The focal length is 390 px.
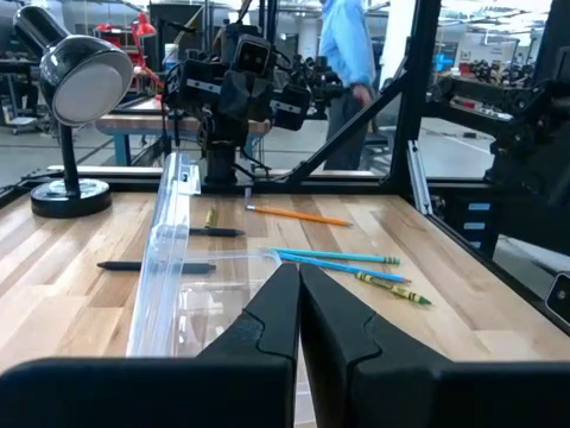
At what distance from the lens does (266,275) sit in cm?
47.3

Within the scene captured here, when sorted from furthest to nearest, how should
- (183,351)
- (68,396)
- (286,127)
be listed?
(286,127) > (183,351) > (68,396)

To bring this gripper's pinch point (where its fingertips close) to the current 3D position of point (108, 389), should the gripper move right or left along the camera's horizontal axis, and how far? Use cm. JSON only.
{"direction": "left", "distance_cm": 2.1}

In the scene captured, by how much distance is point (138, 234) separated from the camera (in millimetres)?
558

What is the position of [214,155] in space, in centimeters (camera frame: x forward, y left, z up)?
(72.7, 13.5, 11.2)

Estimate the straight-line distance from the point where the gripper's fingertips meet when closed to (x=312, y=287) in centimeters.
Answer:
2.1

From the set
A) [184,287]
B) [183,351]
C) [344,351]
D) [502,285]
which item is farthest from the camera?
[502,285]

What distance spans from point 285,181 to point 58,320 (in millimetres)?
488

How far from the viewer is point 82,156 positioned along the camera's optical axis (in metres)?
3.190

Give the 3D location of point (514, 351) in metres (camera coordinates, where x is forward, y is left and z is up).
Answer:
(0.365, -0.214, -0.128)

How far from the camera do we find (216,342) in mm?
64

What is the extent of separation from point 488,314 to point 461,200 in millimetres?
446

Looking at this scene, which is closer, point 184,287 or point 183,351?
point 183,351

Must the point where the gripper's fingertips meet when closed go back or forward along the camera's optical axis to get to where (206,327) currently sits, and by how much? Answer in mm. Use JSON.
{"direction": "forward", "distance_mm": 263}

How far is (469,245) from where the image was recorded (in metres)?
0.584

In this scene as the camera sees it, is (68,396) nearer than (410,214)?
Yes

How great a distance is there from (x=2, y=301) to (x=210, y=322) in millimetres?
223

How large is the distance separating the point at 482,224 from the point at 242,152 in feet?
1.742

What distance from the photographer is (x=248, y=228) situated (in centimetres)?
59.9

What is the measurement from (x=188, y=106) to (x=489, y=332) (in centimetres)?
47.6

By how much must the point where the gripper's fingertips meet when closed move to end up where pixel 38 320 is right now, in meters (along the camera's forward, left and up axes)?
(0.253, 0.247, -0.084)

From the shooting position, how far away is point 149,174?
2.583 ft

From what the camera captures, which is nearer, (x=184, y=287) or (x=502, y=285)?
(x=184, y=287)

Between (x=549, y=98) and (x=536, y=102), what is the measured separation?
5.1cm

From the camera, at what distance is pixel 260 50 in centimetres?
56.3

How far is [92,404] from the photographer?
34 mm

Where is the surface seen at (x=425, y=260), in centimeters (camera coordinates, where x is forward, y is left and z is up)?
(53.1, -19.1, -6.4)
